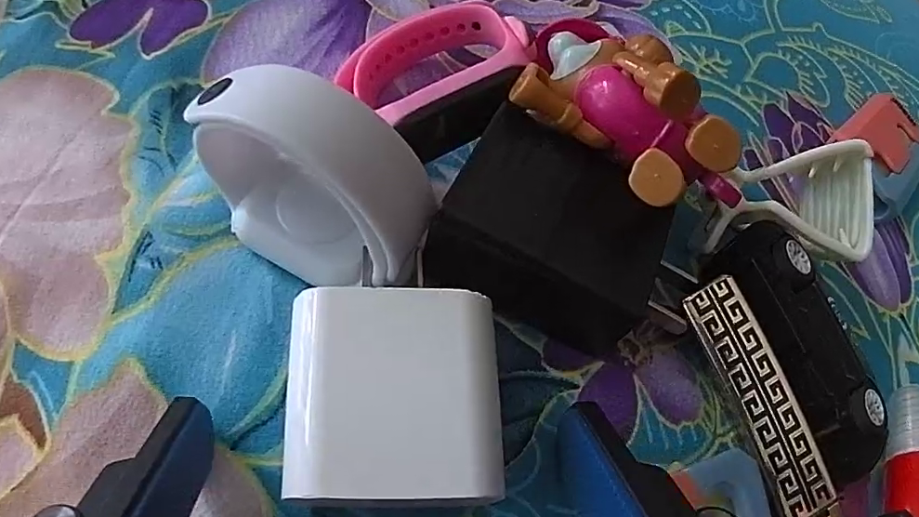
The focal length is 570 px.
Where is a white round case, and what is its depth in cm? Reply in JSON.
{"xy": [315, 174], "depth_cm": 10.5}
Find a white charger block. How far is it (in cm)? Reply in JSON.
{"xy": [394, 397], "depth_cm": 10.2}
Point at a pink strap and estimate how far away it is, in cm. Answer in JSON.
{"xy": [426, 53], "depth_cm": 17.4}
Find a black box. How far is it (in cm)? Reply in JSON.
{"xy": [547, 230], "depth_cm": 11.9}
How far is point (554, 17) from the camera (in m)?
0.196
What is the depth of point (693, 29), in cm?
19.7
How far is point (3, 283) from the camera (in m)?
0.133
